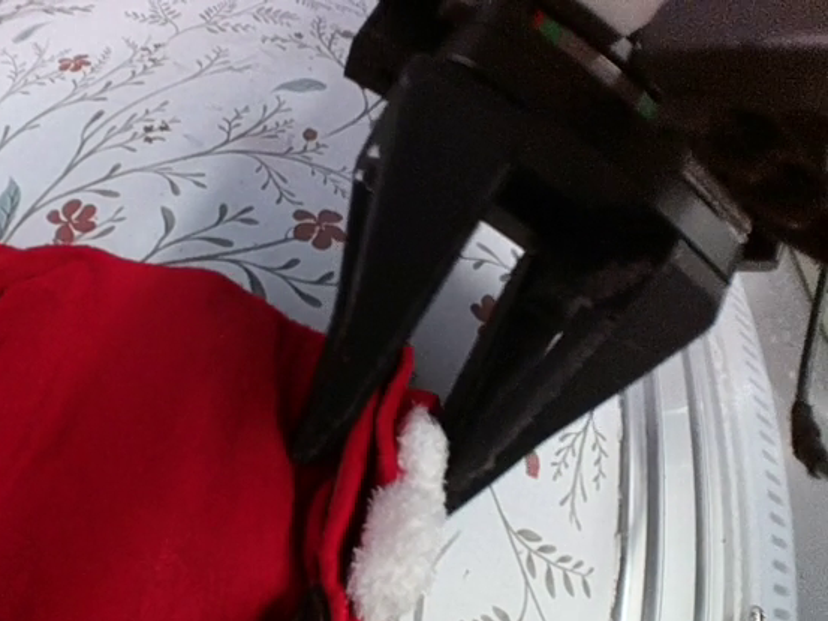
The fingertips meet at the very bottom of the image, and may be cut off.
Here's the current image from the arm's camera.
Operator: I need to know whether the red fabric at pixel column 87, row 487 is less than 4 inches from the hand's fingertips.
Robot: Yes.
